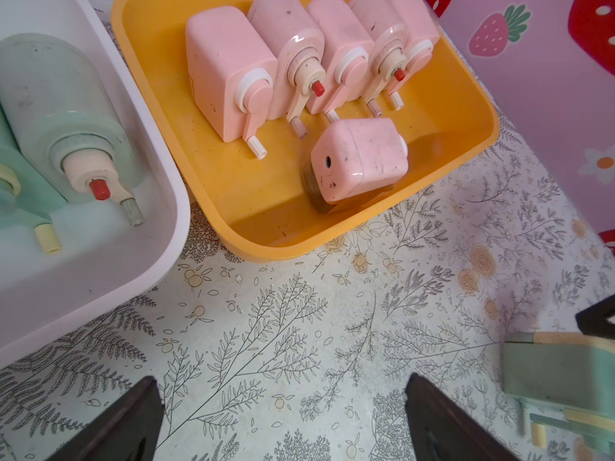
end effector lateral offset to the white tray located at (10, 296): left: 20 cm
approach-axis distance from the jaw tips to the white tray: 8 cm
